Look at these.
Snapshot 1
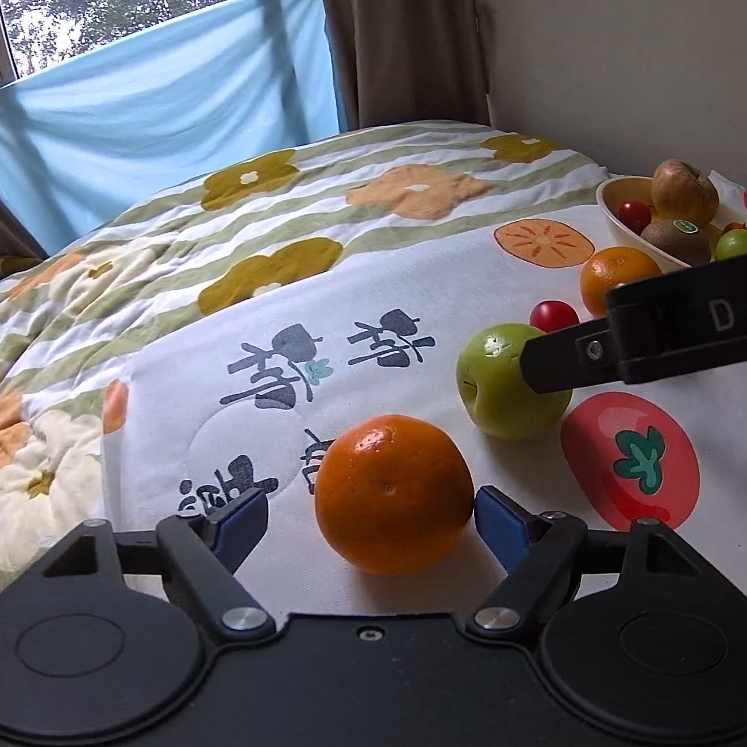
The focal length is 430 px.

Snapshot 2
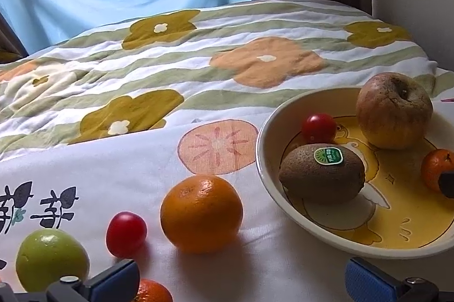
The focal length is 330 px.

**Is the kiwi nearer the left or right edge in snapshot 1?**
right

